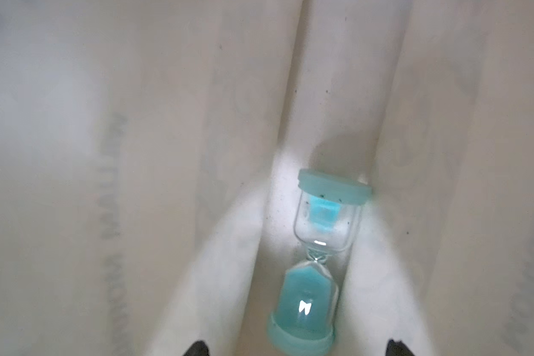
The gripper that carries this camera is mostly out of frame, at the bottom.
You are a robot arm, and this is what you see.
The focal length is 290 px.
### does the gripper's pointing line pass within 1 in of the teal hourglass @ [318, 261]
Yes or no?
no

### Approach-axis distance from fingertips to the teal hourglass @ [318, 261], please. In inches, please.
In the gripper's forward direction, the gap from the tips to the teal hourglass @ [318, 261] measures 3.6 in.

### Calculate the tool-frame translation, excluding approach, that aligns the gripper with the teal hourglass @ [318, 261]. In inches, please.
The in-plane displacement from the gripper axis to the teal hourglass @ [318, 261] amounts to 0.2 in to the right and 1.5 in down.

